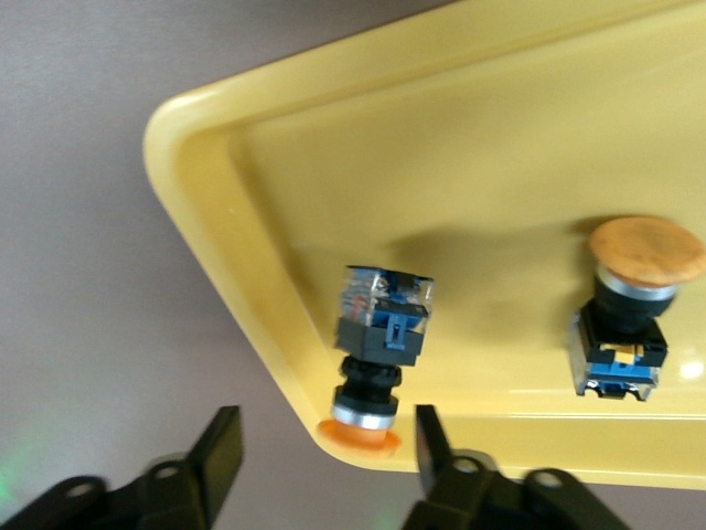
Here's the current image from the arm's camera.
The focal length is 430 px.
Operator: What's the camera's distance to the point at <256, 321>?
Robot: ~229 millimeters.
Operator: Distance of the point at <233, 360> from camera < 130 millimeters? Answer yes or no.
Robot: No.
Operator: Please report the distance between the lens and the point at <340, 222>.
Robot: ~211 millimeters.
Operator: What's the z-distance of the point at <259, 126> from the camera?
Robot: ~188 millimeters.
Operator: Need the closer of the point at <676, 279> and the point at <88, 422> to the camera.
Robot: The point at <676, 279>.
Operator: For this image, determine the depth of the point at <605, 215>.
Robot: ~180 millimeters.
